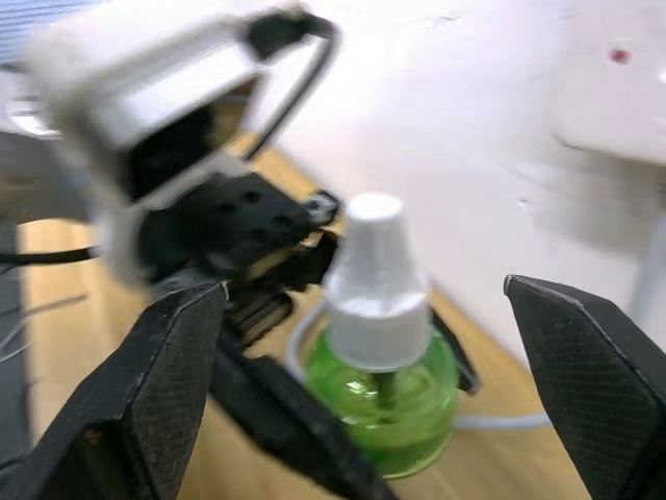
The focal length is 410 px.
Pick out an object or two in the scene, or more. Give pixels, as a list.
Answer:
- bottle (387, 391)

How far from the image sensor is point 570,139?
0.539 feet

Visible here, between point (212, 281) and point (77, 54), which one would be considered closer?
point (77, 54)

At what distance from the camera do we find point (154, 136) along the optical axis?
0.087 meters

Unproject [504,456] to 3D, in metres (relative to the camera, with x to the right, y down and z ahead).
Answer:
(0.097, 0.118, 0.230)

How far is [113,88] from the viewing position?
0.085m

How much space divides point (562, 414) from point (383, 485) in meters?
0.045

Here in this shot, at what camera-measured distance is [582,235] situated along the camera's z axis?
221 millimetres

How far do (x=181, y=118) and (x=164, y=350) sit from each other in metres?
0.050

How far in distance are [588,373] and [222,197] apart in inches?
4.53

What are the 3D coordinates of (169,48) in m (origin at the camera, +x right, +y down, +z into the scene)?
(-0.036, -0.044, 0.088)

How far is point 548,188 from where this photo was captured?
23.0 centimetres

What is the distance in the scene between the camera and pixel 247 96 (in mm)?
102

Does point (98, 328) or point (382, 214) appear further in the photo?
point (98, 328)

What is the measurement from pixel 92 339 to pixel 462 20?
1.102 feet

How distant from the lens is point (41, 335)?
305mm

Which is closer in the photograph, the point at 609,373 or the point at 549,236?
the point at 609,373

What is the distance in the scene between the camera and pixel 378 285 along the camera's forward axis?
120 mm
